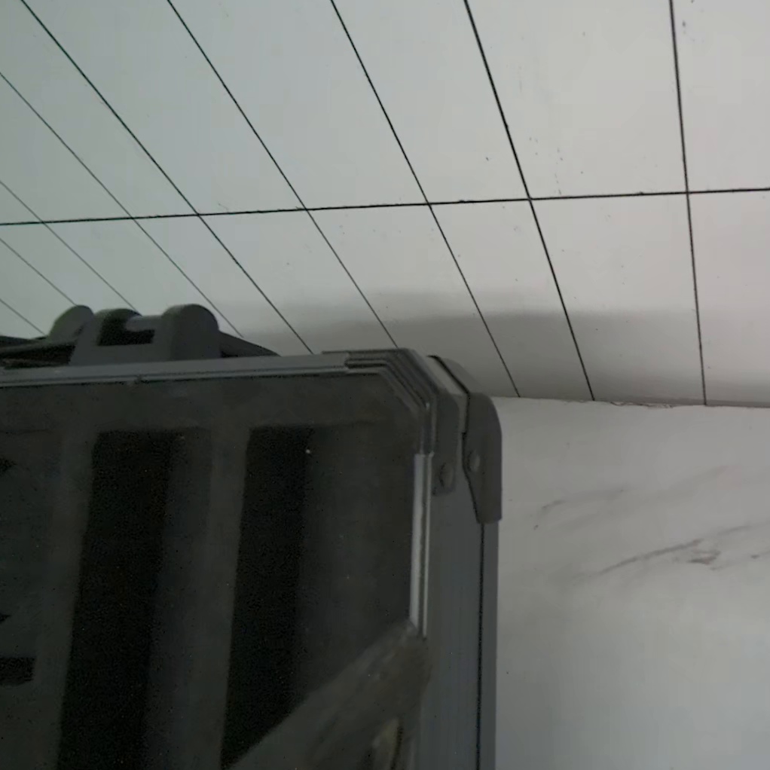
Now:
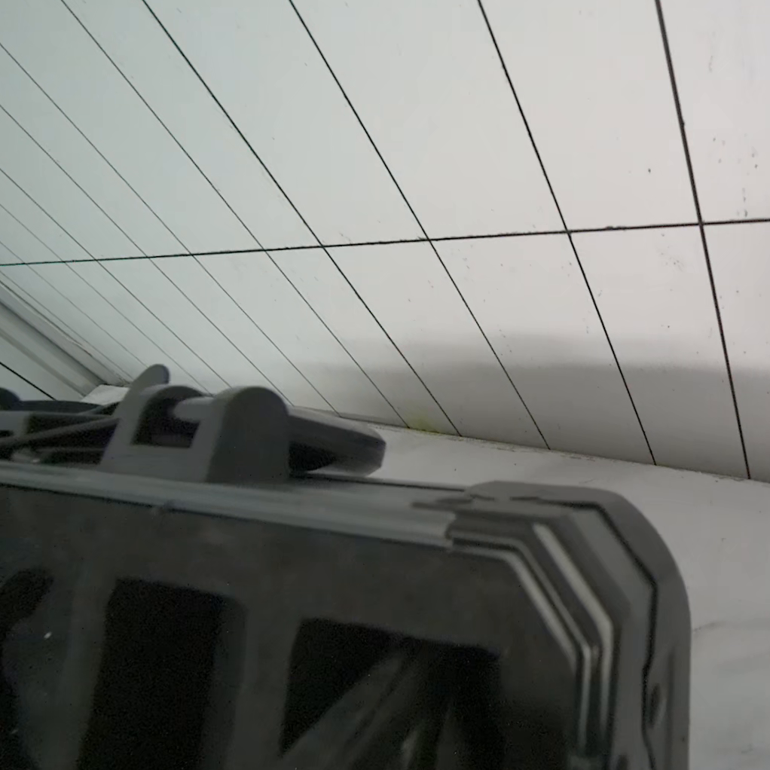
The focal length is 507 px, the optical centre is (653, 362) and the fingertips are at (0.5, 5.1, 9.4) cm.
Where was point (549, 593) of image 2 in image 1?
[404, 383]
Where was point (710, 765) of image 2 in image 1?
[549, 586]
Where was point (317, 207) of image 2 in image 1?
[193, 180]
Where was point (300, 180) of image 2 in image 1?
[176, 157]
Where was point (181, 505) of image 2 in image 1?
[150, 377]
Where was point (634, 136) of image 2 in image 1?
[473, 133]
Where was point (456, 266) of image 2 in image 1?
[333, 232]
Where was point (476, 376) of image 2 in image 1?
[355, 332]
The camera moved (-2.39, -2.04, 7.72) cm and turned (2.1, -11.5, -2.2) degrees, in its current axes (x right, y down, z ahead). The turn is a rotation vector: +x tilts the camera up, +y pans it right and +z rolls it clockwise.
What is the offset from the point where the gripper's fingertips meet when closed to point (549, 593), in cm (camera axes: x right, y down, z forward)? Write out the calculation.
Same point in image 1: (404, 383)
Lens distortion: small
With the camera's turn undone = (404, 383) rotated by (-2.1, 11.5, 2.2) degrees = (519, 392)
Shift in y = 392 − 593 = -201 px
Pixels from centre = 392 − 362 = 30 px
Depth = (focal length × move down − pixels from centre × move ahead) / shift = (507 × (-2.04) − 30 × 7.72) / (-201) = (-1034.28 − 231.6) / (-201) = -1265.88 / (-201) = 6.3 cm
Right of the camera ≈ -1.3 cm
Down from the camera ≈ 2.7 cm
From the fingertips = (right, down, depth) − fingertips = (-1.3, 2.7, 6.3) − (0.5, 5.1, 9.4) = (-1.8, -2.4, -3.1) cm
Would closing now pinch that exact spot? no
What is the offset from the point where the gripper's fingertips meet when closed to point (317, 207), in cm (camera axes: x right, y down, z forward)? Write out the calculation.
Same point in image 1: (193, 180)
Lens distortion: small
With the camera's turn undone = (193, 180) rotated by (-2.1, 11.5, 2.2) degrees = (361, 211)
Shift in x = 361 − 317 = 44 px
Pixels from centre = 361 − 653 = -292 px
Depth = (focal length × move right − pixels from centre × move ahead) / shift = (507 × (-2.39) − (-292) × 7.72) / 44 = (-1211.73 − (-2254.24)) / 44 = 1042.51 / 44 = 23.7 cm
Right of the camera ≈ -15.8 cm
Down from the camera ≈ -6.8 cm
From the fingertips = (right, down, depth) − fingertips = (-15.8, -6.8, 23.7) − (0.5, 5.1, 9.4) = (-16.3, -11.9, 14.3) cm
Would closing now pinch that exact spot? no
